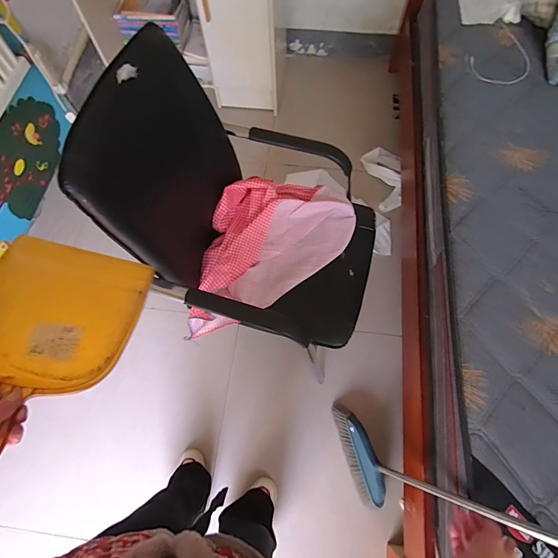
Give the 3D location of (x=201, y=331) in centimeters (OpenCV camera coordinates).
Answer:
(-22.6, 15.2, 101.9)

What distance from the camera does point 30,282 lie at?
54.9 cm

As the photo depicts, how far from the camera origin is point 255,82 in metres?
1.678

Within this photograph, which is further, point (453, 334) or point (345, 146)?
point (345, 146)

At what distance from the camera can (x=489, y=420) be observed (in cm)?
79.6

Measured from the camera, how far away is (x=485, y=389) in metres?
0.818

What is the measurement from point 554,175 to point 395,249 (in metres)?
0.577

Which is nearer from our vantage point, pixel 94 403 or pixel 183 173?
pixel 183 173

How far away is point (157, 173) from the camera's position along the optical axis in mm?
830

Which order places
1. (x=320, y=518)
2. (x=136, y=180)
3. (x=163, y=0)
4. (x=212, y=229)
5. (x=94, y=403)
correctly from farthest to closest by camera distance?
1. (x=163, y=0)
2. (x=94, y=403)
3. (x=320, y=518)
4. (x=212, y=229)
5. (x=136, y=180)

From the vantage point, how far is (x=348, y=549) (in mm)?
1122

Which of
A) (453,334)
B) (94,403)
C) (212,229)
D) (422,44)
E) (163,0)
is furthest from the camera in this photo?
(163,0)

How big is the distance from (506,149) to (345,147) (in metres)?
0.816

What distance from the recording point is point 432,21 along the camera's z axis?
4.580 feet

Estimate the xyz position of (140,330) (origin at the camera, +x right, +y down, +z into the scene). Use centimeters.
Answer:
(-52.1, 19.2, 131.1)

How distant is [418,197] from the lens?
1.273 metres

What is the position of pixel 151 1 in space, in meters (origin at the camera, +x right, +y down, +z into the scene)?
(-0.614, -1.342, 1.689)

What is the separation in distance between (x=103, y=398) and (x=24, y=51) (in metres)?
1.395

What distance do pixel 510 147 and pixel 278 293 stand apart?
856 mm

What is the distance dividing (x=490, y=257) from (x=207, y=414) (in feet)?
3.516

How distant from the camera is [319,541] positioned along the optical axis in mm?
1146

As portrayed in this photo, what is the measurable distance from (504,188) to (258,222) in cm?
74.2
